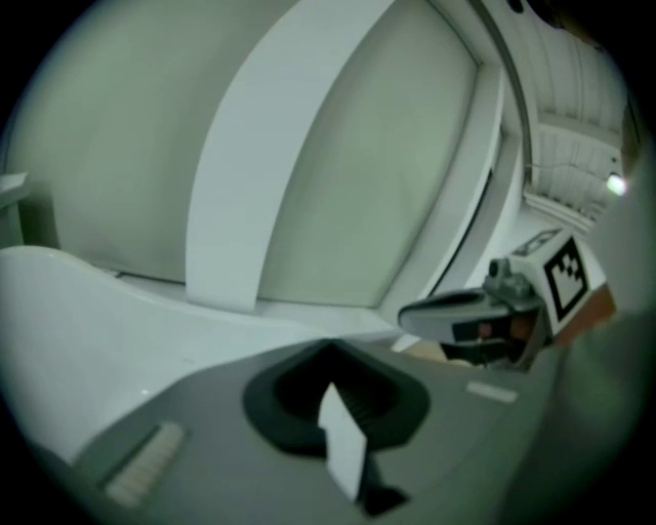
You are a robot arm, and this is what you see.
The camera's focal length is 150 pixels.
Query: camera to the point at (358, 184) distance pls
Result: around 22.6 inches
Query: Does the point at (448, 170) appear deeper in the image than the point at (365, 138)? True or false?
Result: true
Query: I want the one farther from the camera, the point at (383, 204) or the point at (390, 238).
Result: the point at (390, 238)
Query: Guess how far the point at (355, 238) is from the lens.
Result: around 27.1 inches
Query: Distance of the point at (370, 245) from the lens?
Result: around 29.2 inches
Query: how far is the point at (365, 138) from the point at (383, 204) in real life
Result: around 11.4 inches
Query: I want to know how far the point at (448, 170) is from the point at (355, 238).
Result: around 28.9 inches
